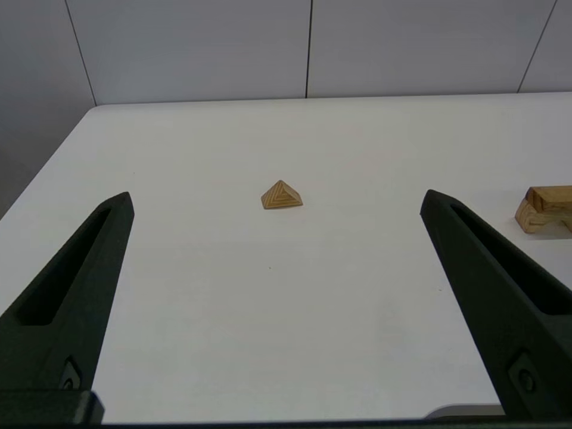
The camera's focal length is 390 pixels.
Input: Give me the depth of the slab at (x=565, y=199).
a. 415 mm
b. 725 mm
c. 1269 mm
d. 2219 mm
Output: a.
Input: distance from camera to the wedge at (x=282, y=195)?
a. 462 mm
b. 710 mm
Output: a.
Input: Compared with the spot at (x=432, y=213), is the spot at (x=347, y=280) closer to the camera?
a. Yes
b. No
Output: b.
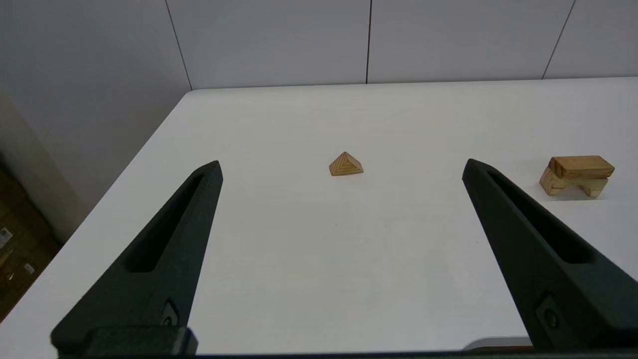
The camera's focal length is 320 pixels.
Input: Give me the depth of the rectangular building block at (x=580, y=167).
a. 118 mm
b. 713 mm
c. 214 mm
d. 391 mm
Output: d.
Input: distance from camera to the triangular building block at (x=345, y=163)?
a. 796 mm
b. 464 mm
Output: b.
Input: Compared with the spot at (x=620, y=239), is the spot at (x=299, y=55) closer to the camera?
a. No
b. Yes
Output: a.
